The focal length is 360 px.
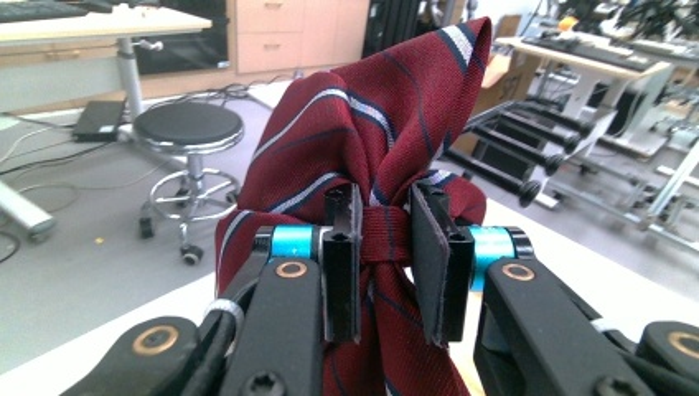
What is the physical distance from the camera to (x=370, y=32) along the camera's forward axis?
3.139 meters

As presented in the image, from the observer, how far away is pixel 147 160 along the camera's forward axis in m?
1.627

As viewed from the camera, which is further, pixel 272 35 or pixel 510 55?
pixel 272 35

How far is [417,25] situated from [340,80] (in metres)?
3.556

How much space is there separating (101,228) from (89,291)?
0.957ft

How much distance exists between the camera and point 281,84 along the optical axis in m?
2.760

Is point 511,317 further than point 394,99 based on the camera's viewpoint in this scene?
No

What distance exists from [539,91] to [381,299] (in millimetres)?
3839

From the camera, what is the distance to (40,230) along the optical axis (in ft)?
3.774

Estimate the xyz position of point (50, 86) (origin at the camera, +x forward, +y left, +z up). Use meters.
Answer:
(1.355, 1.143, 0.424)

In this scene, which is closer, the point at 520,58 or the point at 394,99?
the point at 394,99

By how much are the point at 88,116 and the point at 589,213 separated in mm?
2590

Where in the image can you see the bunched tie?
(370, 124)

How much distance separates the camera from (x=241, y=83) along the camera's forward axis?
2.629 metres

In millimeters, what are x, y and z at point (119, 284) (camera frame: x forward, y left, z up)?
(1057, 685, -258)

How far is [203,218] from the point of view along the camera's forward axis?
45.61 inches

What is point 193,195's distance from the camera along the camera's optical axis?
124.0cm

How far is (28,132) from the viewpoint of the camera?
1.694m
